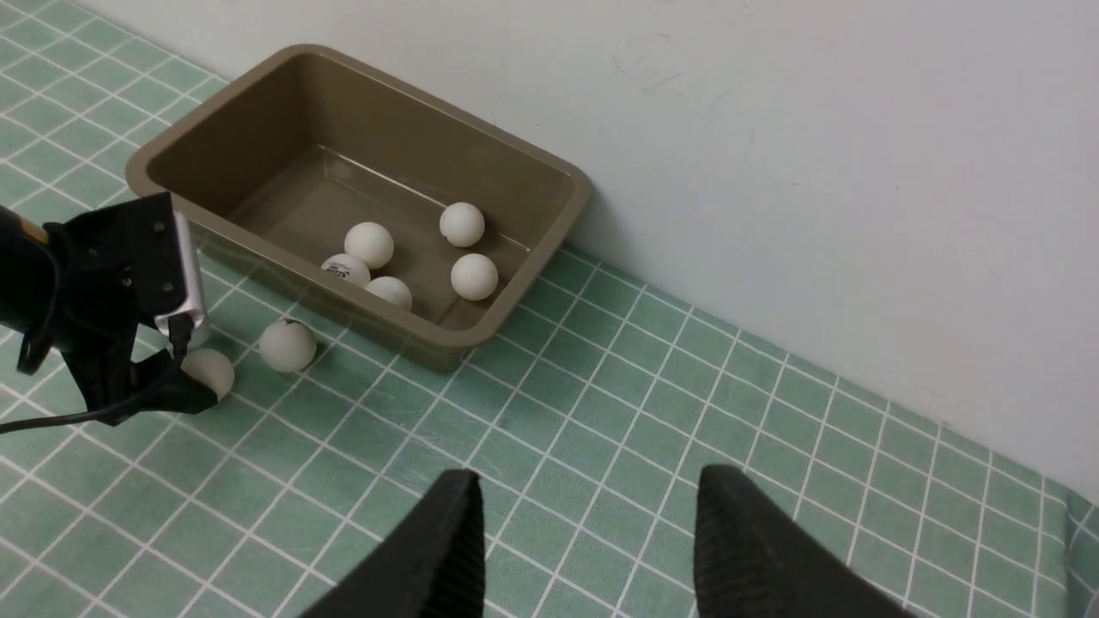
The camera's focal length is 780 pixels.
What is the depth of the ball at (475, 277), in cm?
64.7
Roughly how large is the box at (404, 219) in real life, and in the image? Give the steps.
Physical span ≈ 30.2 cm
Endpoints: (191, 112), (532, 283)
Span in pixels = √((532 - 191)² + (283 - 112)²) = 381 px
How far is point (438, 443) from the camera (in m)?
0.586
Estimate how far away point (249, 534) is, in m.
0.516
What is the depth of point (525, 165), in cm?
66.8
